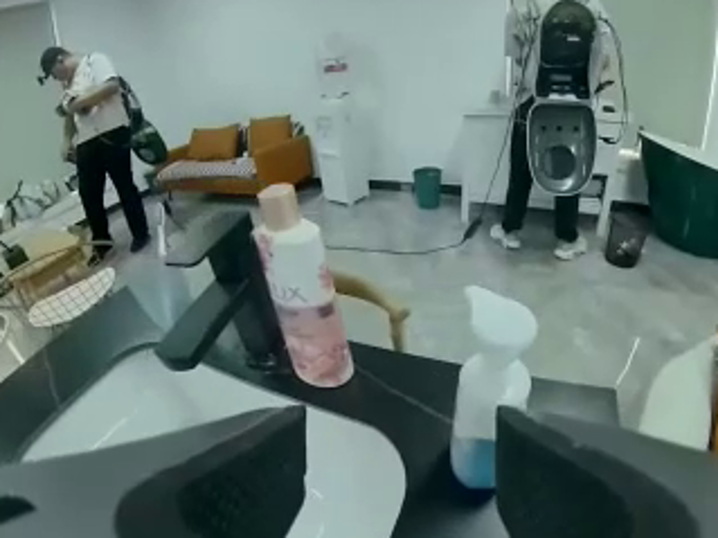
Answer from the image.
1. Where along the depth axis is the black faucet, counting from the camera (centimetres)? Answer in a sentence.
The camera is separated from the black faucet by 28.9 cm.
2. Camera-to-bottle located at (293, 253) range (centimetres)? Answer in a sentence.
In camera coordinates, the bottle located at (293, 253) has a depth of 27.6 cm.
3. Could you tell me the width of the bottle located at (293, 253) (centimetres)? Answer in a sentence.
For the bottle located at (293, 253), the width is 5.7 cm.
